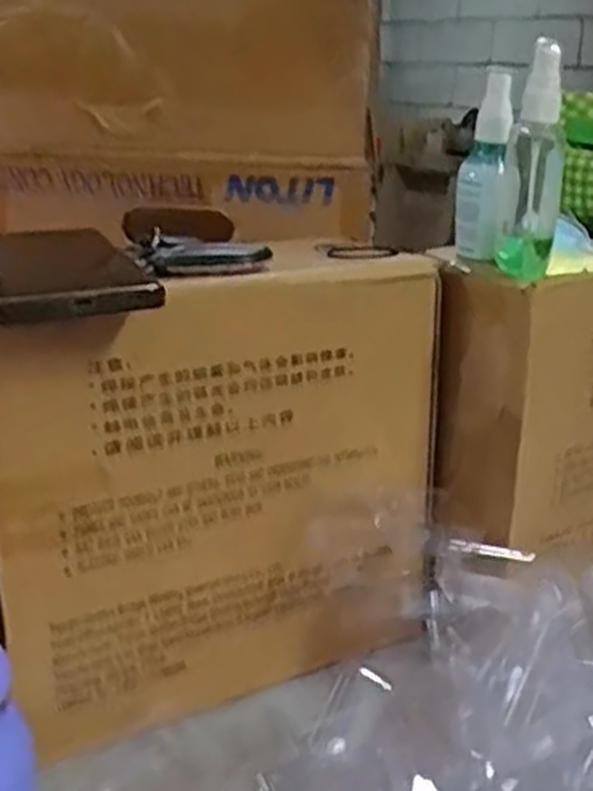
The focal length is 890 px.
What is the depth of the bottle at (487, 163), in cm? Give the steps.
Endpoints: (496, 66), (470, 260)
True span ≈ 12.4 cm
Span in the image = sqrt((496 - 470)^2 + (260 - 66)^2) = 196 px
Distance = focal length * true span / span in the image = 890 * 12.4 / 196 = 56.3 cm
